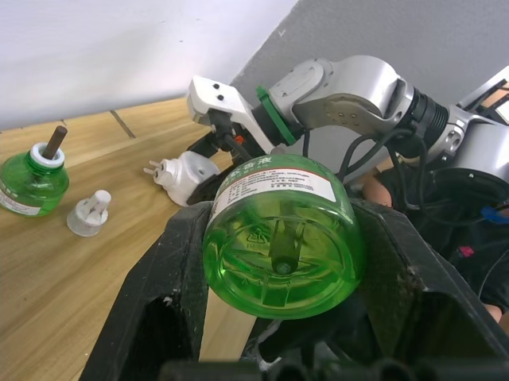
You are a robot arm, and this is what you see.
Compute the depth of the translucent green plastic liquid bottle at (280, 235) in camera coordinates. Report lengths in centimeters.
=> 7.9 cm.
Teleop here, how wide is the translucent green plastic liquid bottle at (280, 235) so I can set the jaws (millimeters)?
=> 40 mm.
